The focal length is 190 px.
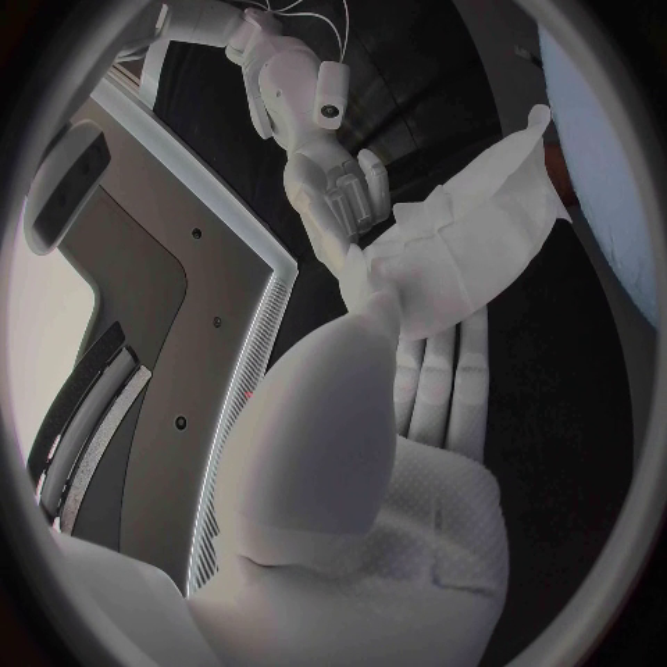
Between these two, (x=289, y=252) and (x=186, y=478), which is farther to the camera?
(x=289, y=252)

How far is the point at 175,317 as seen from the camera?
3.284ft

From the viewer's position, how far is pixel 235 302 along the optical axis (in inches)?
52.42

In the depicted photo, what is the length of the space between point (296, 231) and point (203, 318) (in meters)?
0.924

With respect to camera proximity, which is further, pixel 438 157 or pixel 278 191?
pixel 278 191

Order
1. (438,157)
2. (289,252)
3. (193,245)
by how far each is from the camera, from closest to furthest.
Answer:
(438,157) < (193,245) < (289,252)

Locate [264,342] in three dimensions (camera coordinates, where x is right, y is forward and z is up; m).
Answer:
(-0.577, 1.466, -0.054)

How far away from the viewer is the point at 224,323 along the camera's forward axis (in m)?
1.265

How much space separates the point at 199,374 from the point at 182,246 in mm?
741

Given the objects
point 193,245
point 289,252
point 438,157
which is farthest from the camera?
point 289,252

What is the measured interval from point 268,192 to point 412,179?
40.98 inches

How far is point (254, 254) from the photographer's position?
1.442 m

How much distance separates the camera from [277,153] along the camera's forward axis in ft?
3.375

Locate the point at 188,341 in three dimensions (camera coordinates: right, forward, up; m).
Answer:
(-1.009, 1.060, -0.038)

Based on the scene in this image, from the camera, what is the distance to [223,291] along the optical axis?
126.1 cm

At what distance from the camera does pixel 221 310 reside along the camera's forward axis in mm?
1252

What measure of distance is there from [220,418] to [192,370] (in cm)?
34.6

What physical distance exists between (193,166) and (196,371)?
4.190 feet

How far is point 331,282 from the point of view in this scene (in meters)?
1.238

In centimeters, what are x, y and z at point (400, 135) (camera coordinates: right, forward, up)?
(36.1, 79.6, 88.7)

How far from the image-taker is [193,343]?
3.577 feet

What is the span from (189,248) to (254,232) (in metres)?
0.543
